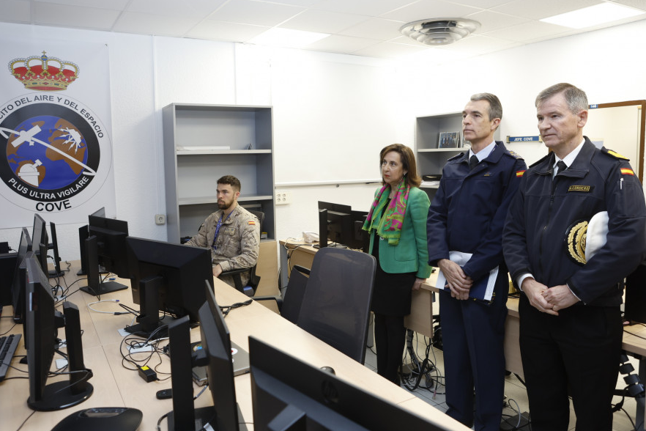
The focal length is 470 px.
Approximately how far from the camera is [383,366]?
2.94 metres

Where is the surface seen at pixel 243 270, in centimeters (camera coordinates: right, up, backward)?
(-57, -40, -337)

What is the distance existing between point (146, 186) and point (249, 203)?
1020 millimetres

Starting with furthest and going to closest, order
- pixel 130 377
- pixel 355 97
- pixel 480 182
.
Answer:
pixel 355 97 → pixel 480 182 → pixel 130 377

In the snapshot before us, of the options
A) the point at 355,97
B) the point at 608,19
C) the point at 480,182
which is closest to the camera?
the point at 480,182

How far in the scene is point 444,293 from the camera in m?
2.57

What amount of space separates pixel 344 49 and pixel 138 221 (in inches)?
110

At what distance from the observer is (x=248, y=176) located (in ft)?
15.8

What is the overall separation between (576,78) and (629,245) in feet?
10.8

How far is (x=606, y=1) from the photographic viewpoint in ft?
11.7

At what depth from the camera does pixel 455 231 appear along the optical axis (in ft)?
8.15

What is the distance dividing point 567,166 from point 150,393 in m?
1.89

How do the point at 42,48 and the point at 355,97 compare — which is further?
the point at 355,97

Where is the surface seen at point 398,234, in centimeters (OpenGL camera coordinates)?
(44, -11, -277)

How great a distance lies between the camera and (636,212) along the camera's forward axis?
1842 mm

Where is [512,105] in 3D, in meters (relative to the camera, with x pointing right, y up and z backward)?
(2.03, 1.18, -5.07)

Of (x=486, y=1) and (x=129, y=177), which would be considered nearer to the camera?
(x=486, y=1)

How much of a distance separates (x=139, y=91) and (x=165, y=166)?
2.33 feet

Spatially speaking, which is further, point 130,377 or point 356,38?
point 356,38

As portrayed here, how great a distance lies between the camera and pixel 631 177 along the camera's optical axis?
6.20ft

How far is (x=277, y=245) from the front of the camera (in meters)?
4.77

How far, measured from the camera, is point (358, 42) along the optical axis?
4745 mm

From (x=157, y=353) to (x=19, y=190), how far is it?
2737 mm
